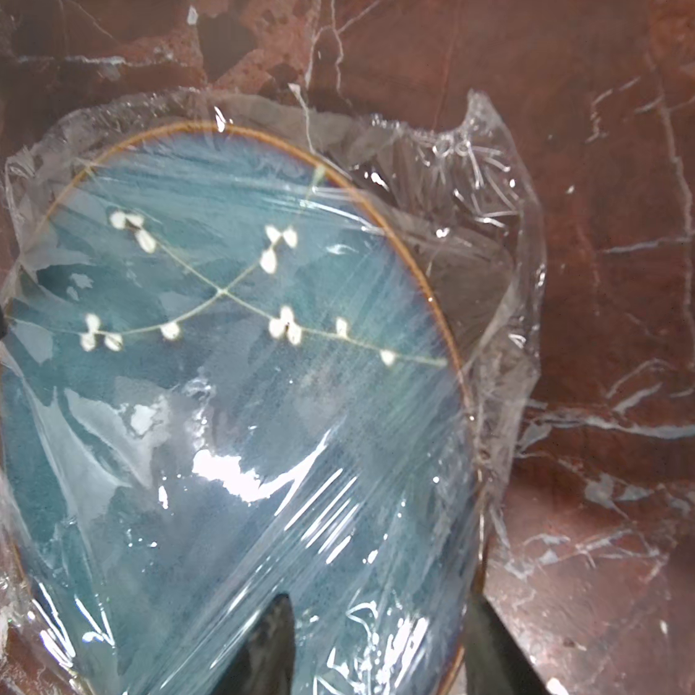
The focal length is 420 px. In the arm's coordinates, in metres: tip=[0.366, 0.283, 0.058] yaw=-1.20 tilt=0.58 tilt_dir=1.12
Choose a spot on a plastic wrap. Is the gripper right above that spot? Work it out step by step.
Plastic wrap: at (267, 369)
Where the gripper would land: (428, 540)
Error right in the picture ≈ -0.057 m
Error up in the picture ≈ 0.049 m
Picture right, in the arm's axes = (cos(yaw), sin(yaw)) = (cos(-1.20), sin(-1.20)) = (0.362, -0.932)
Picture up, in the arm's axes = (-sin(yaw), cos(yaw)) = (0.932, 0.362)
Move = error right × picture right + error up × picture up = -0.057 × (0.362, -0.932) + 0.049 × (0.932, 0.362) = (0.025, 0.071) m
Goal = tip + move = (0.366, 0.283) + (0.025, 0.071) = (0.391, 0.354) m
Length of the move = √(0.025² + 0.071²) = 0.075 m
Lined up (within 0.02 m)? 0.075 ≥ 0.02, so no
